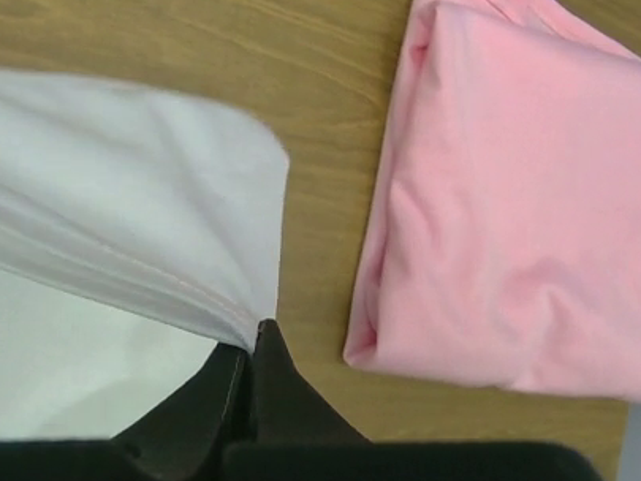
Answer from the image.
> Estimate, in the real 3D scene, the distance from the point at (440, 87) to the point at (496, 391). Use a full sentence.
The 3D distance between the point at (440, 87) and the point at (496, 391) comes to 163 mm.
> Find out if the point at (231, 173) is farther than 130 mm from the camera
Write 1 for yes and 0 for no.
1
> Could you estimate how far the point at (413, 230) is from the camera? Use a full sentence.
The depth of the point at (413, 230) is 275 mm.
